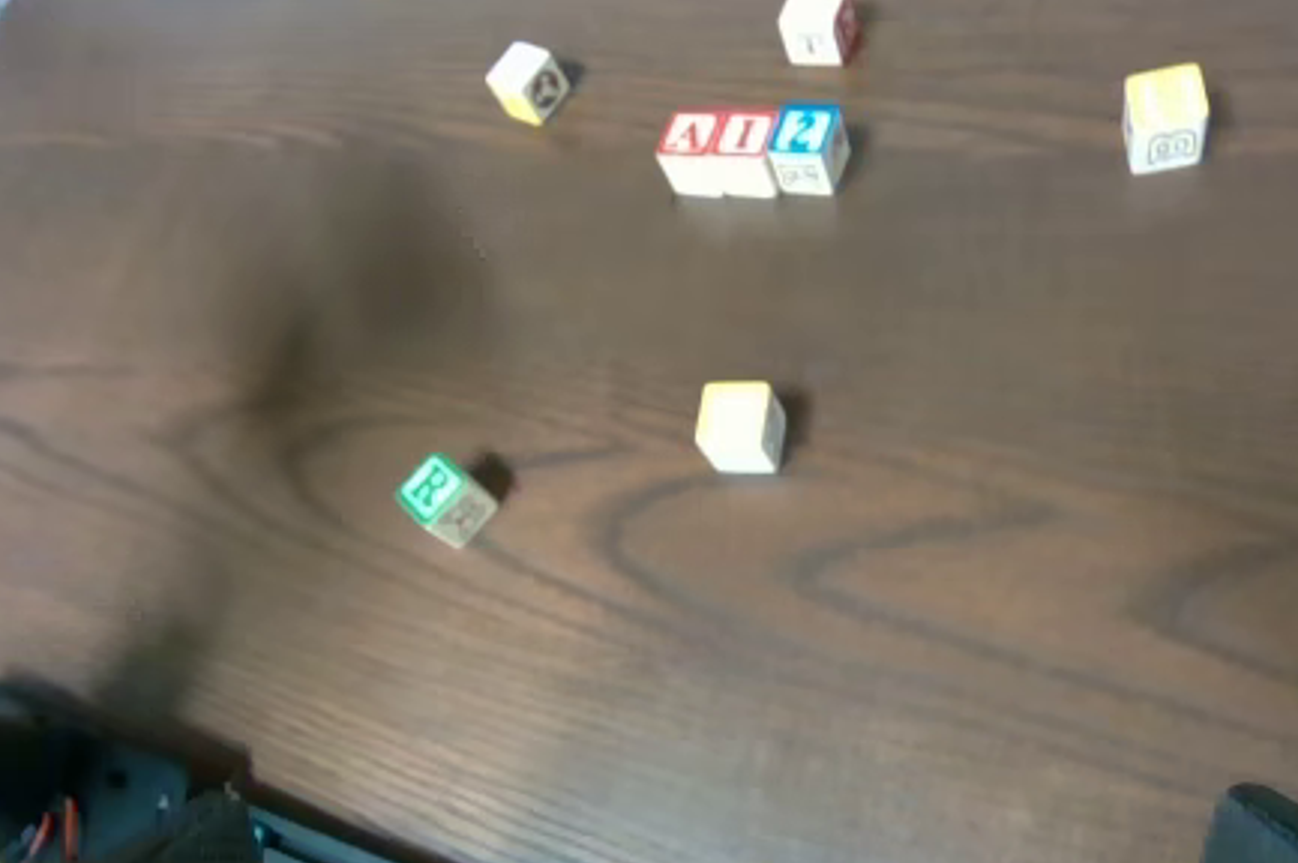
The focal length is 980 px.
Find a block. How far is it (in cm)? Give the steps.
Position in the image: (1167, 112)
Opposite edges: (1166, 70), (1166, 169)
Size in pixels = 169 − 70 = 99 px
Physical size ≈ 4.1 cm
Distance from the camera = focal length × physical size / size in pixels = 980 × 4.1 / 99 = 40.6 cm
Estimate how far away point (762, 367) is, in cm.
46.3
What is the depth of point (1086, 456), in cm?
39.5
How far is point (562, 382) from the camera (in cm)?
49.9
